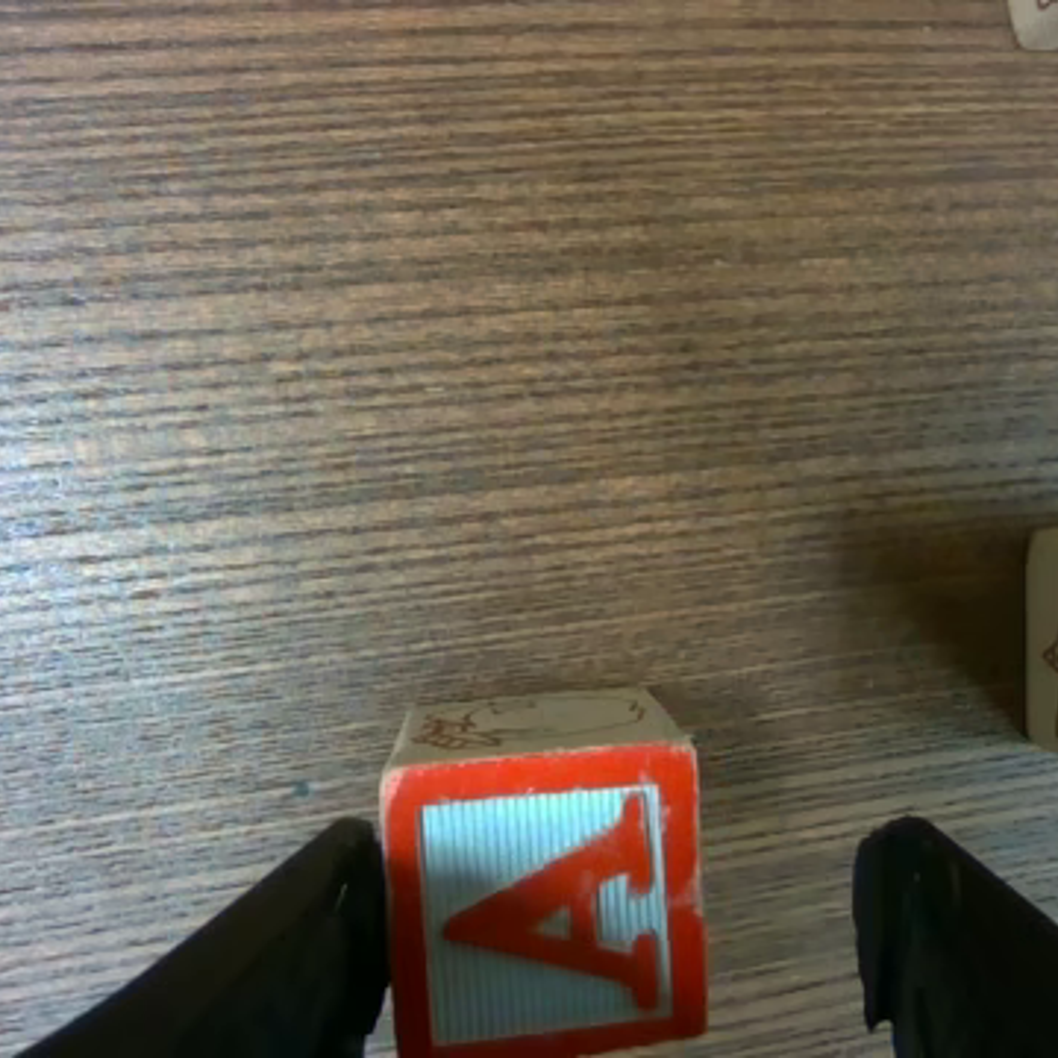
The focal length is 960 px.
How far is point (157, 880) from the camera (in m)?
0.11
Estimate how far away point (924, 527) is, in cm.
12.8
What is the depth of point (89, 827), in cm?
11.3
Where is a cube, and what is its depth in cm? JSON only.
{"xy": [542, 868], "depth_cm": 8.7}
